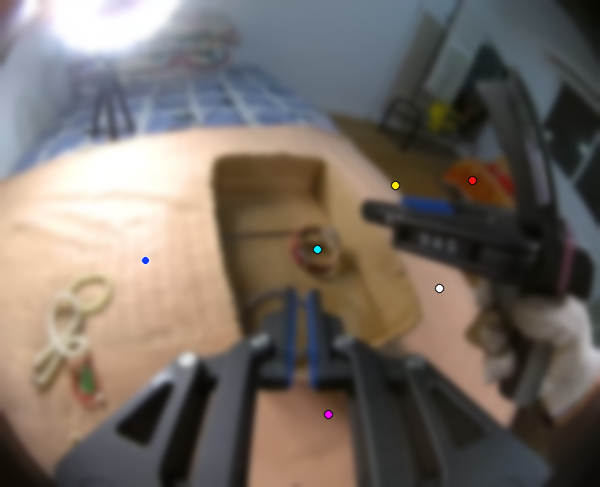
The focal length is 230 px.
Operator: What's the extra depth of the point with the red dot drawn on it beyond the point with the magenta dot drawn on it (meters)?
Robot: Approx. 1.053 m
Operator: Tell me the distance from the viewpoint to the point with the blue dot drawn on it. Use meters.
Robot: Approx. 0.219 m
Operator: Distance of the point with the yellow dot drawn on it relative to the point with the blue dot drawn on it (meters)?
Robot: Approx. 1.284 m
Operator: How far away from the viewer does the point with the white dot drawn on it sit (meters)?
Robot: Approx. 0.318 m
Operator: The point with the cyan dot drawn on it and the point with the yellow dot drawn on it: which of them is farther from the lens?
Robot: The point with the yellow dot drawn on it
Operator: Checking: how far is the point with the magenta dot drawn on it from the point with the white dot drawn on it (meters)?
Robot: Approx. 0.261 m
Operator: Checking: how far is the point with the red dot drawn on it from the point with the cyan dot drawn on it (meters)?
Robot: Approx. 1.536 m
